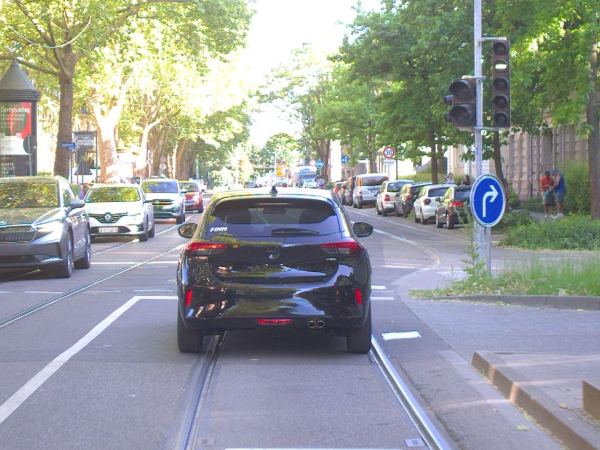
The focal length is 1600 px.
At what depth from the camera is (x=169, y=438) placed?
9557 millimetres

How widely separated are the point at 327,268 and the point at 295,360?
0.83 metres

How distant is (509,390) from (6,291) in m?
11.7

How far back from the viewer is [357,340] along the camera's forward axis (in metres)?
13.7

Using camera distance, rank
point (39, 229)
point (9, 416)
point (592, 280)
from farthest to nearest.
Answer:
1. point (39, 229)
2. point (592, 280)
3. point (9, 416)

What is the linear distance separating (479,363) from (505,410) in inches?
96.2

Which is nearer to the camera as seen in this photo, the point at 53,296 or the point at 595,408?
the point at 595,408

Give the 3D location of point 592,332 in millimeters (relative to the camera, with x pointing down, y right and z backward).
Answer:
(1010, 2759, -15200)

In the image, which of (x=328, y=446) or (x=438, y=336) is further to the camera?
(x=438, y=336)

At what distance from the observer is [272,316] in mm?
13152

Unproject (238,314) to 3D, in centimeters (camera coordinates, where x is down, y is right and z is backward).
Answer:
(72, -50, -1299)

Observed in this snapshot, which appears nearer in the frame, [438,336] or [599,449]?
[599,449]

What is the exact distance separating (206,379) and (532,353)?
2996mm

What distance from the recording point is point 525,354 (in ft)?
44.6

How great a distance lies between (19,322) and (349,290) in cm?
545

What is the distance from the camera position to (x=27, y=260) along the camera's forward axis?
24614mm

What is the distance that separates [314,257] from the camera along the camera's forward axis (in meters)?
13.2

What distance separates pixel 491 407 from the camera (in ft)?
34.4

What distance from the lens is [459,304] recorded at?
1933 cm

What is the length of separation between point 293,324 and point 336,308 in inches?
15.1

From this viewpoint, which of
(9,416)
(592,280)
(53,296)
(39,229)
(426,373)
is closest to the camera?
(9,416)

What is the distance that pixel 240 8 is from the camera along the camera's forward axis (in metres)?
66.8

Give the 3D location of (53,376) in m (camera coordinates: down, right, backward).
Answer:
(1.15, -1.89, -12.23)
